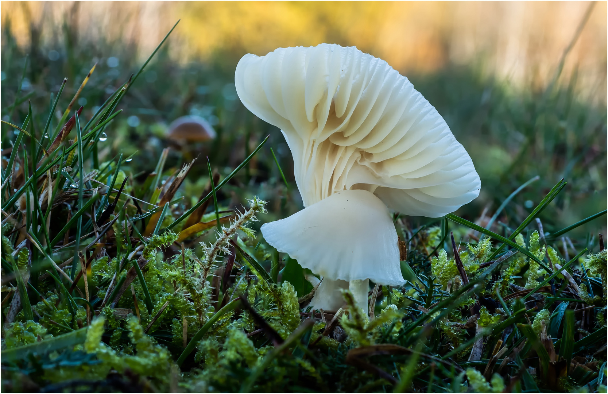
Query: If I'm looking through this camera, how far away is the mushroom stem at 360,293 (inches)? Number only.
Result: 3.8
Query: In terms of distance from the camera, does the dry brown grass blade at 167,197 exceed the green grass blade at 80,194?
Result: yes
Query: What's the depth of the white mushroom at 353,160 in this frame (inches)? Number only.
Result: 3.8
Query: what depth is the point at 326,241 at
I need it in inches. Number only.
Result: 3.6
